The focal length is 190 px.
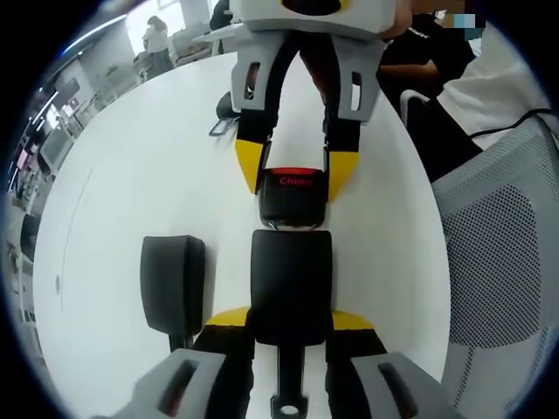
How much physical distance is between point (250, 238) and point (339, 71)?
5.34 inches

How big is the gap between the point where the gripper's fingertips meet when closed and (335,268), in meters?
0.04

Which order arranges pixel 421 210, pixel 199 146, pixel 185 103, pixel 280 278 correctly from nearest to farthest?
pixel 280 278 → pixel 421 210 → pixel 199 146 → pixel 185 103

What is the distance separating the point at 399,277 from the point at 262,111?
0.539ft

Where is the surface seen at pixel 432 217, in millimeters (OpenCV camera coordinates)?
(153, -5, 150)

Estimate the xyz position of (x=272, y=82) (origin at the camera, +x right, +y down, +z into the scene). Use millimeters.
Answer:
(-10, -94, 98)

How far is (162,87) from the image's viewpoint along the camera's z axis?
265mm

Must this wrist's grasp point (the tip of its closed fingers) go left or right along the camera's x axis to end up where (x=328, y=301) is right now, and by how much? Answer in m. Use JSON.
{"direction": "right", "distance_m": 0.020}

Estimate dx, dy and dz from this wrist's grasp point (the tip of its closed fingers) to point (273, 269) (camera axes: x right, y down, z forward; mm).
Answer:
(-11, -33, -16)

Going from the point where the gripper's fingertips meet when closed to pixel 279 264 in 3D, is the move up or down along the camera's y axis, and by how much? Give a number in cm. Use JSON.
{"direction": "up", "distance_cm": 3.6}

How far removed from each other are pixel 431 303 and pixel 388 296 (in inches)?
2.13

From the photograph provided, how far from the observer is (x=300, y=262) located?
0.328ft

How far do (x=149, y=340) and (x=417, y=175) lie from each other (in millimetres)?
319

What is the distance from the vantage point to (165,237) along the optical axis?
11.4 centimetres

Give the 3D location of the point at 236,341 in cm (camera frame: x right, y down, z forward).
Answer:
(-2.3, 5.4, 6.9)

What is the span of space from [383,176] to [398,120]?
0.434 feet

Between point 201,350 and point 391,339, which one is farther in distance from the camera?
point 391,339

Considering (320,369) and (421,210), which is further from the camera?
(421,210)

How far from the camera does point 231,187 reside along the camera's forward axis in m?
0.16

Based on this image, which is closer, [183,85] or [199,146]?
[199,146]

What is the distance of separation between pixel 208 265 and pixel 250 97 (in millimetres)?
128

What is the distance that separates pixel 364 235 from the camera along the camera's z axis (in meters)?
0.14

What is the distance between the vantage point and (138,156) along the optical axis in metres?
0.18

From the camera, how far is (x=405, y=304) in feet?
0.40

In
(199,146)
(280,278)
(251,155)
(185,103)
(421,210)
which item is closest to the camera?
(280,278)

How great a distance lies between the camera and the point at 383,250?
0.14 metres

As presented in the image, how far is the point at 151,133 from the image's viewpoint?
0.20m
